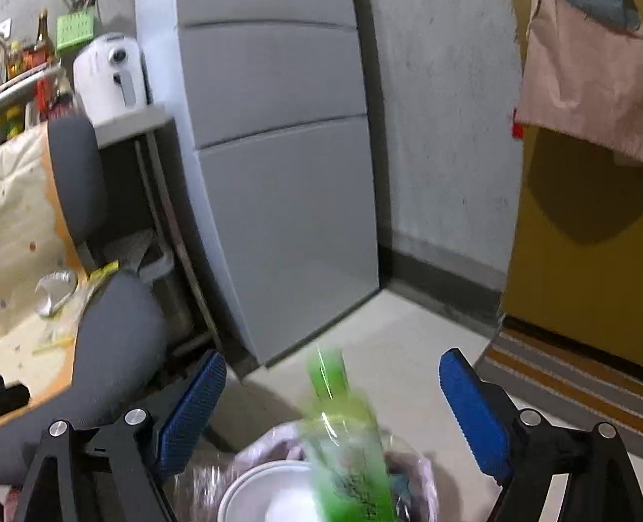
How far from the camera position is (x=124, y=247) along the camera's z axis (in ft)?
2.602

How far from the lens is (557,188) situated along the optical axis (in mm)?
498

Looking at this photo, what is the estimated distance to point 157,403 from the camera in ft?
0.235

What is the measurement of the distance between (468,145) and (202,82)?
2.132 feet

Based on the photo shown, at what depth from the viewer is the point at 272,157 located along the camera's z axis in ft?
2.115

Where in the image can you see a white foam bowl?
(268,519)

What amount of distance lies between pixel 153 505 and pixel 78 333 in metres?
0.394

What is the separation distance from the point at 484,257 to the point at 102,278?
2.994ft

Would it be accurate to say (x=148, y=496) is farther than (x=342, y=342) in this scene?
No

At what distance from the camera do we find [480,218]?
0.757 metres

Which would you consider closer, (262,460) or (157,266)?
(262,460)

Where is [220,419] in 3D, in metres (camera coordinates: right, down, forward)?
(-0.264, 0.407, 0.685)

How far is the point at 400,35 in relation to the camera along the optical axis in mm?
674

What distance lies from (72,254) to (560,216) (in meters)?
1.009

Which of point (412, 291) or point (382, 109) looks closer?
point (382, 109)

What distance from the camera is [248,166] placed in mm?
615

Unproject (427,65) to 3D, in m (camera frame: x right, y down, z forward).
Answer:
(0.281, -0.533, 0.668)

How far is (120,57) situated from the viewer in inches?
22.19
